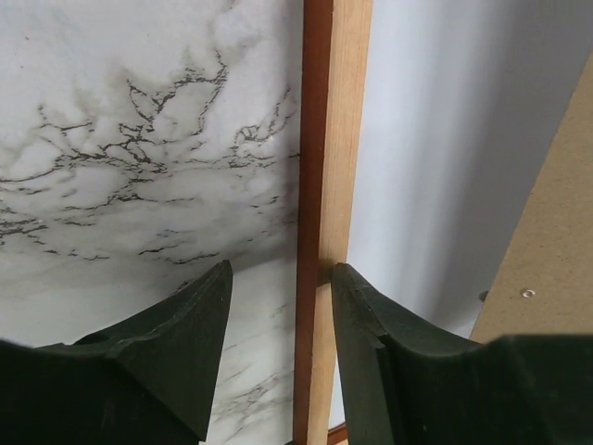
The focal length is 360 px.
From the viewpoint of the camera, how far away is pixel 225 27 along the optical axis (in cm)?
11.2

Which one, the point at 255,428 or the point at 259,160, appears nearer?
the point at 259,160

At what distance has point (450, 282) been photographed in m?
0.233

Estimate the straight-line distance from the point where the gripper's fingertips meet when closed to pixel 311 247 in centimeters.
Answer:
1.6

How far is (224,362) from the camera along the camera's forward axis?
17.5 cm

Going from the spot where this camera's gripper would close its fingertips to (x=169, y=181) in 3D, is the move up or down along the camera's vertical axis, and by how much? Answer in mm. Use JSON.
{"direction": "up", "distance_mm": 35}

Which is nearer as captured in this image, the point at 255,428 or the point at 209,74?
the point at 209,74

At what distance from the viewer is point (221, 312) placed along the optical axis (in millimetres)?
130

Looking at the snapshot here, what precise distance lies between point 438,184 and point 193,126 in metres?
0.126

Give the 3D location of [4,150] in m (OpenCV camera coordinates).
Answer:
(-0.083, -0.022, 0.101)

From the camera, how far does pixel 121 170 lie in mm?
117

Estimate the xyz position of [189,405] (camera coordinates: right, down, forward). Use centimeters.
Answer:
(-2.8, 4.5, 9.1)

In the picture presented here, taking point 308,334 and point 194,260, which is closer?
point 194,260

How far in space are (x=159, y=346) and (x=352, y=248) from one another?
0.121 m

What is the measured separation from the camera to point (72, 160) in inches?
4.32

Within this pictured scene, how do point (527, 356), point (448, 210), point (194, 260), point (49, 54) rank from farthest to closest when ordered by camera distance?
point (448, 210) → point (194, 260) → point (49, 54) → point (527, 356)

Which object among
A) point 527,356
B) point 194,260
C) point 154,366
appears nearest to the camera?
point 527,356

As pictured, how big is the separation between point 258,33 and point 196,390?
0.110 meters

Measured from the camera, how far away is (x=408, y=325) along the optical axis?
0.084m

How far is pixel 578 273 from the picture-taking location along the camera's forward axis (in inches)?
5.22

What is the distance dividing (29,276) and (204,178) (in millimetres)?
66

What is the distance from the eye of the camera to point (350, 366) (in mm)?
102

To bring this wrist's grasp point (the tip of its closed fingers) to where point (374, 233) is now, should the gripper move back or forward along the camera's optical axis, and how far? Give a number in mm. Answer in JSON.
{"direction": "forward", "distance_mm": 33}

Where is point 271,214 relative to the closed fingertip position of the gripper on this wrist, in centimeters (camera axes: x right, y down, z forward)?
(-0.5, -2.4, 0.1)

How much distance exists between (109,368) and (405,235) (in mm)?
165

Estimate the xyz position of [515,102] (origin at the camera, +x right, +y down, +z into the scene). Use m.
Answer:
(0.111, -0.064, 0.185)
